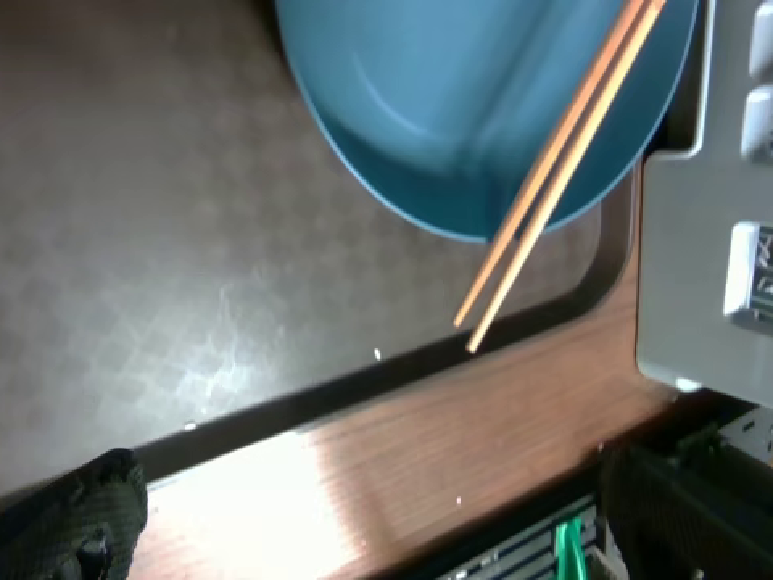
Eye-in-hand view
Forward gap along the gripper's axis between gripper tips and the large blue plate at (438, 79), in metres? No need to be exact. 0.19m.
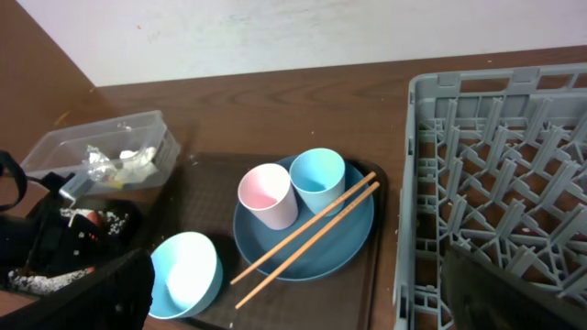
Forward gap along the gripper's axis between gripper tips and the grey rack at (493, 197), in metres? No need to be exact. 0.26m.
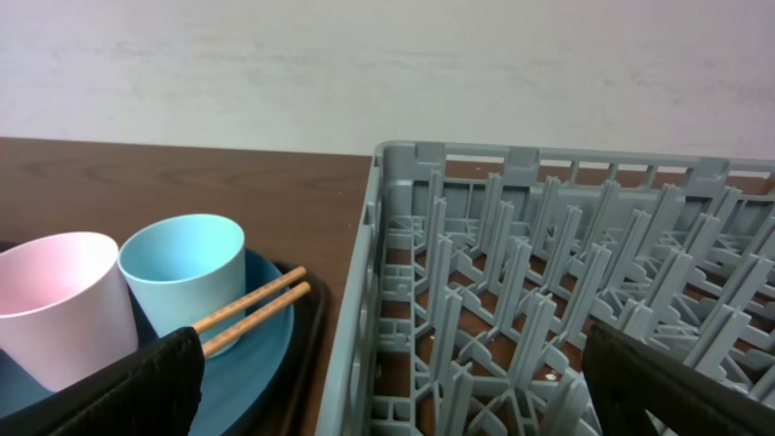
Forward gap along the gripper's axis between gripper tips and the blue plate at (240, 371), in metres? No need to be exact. 0.13m.
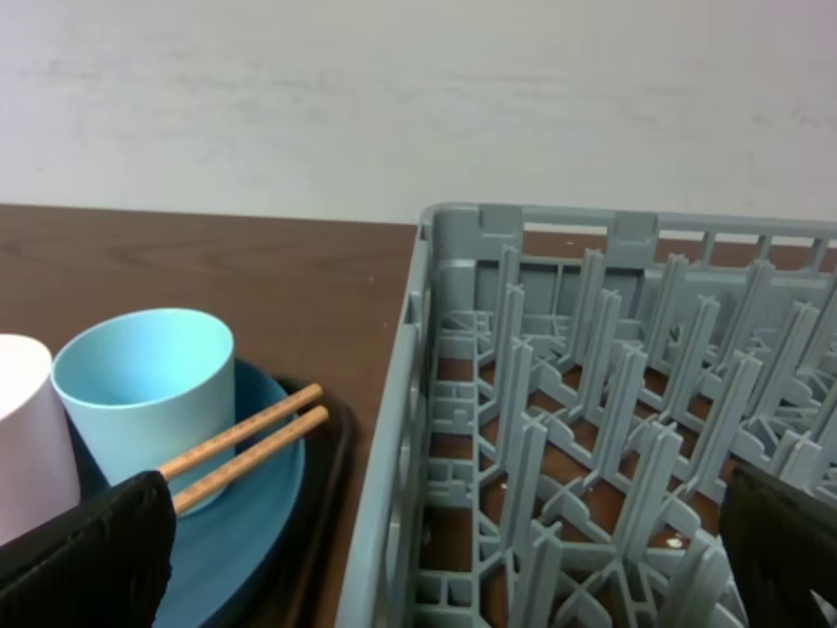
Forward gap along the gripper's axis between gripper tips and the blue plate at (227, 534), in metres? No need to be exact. 0.13m.
